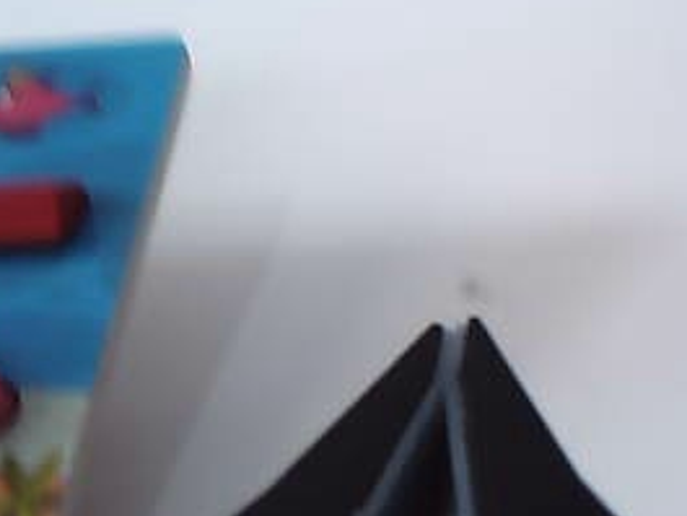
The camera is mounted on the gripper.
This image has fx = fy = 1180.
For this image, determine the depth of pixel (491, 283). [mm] 303 mm
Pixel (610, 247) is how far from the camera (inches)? 12.0 in
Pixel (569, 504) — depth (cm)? 8.1 cm
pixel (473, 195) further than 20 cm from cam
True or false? true
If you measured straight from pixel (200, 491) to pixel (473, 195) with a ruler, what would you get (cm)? 11.6 cm
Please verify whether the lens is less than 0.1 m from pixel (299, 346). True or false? false
